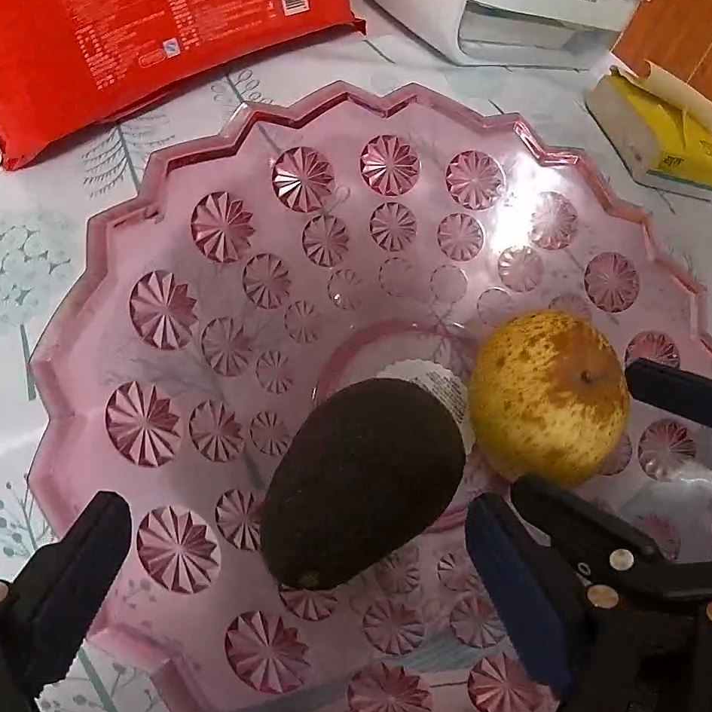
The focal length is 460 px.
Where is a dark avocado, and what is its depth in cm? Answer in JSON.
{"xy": [363, 477], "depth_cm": 13.2}
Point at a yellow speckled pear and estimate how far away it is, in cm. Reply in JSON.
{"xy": [548, 395], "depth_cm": 14.2}
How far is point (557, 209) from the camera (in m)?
0.192
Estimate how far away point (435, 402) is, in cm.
14.9
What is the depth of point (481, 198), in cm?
20.3
